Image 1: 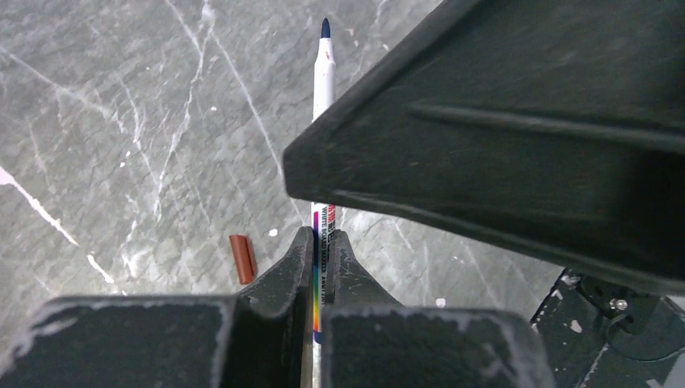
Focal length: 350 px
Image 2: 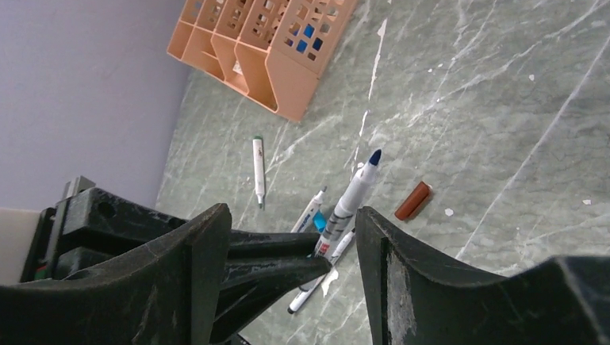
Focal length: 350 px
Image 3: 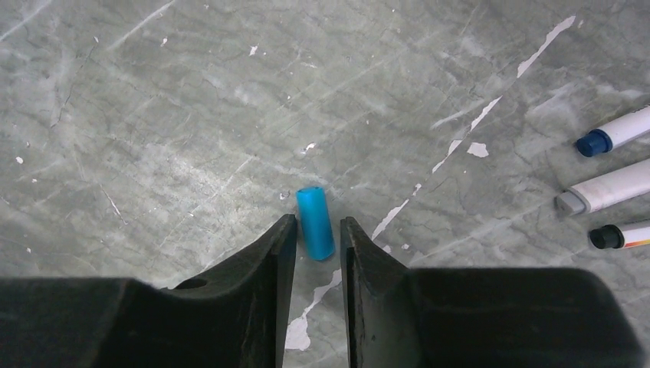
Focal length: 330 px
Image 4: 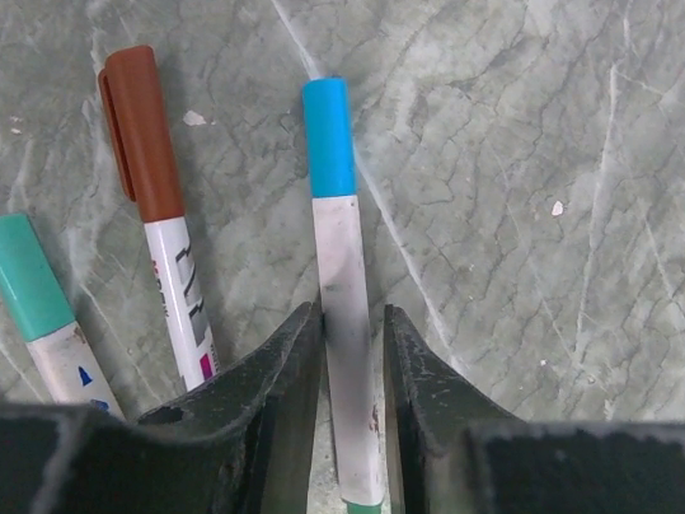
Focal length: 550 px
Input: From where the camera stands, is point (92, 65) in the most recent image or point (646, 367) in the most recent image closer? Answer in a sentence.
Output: Point (92, 65) in the most recent image is nearer the lens.
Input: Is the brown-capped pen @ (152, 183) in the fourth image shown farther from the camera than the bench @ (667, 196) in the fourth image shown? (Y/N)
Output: N.
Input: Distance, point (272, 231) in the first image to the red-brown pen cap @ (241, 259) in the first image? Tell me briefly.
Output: Close to 0.035 m.
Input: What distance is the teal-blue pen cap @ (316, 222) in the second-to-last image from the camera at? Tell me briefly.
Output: Roughly 0.145 m.
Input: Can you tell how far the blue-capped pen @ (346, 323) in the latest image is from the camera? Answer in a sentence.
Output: It's roughly 0.149 m from the lens.
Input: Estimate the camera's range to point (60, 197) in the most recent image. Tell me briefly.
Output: Estimated at 0.144 m.
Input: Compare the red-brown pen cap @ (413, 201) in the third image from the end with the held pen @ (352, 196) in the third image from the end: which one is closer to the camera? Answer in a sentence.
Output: The closer one is the held pen.
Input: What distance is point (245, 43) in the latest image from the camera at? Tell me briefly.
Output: Depth: 0.146 m.
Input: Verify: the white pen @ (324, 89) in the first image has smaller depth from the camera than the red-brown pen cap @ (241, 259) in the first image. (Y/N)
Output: Y.
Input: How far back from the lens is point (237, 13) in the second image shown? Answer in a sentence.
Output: It's about 0.526 m away.
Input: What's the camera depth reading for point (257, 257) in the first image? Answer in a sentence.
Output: It's roughly 0.298 m from the lens.
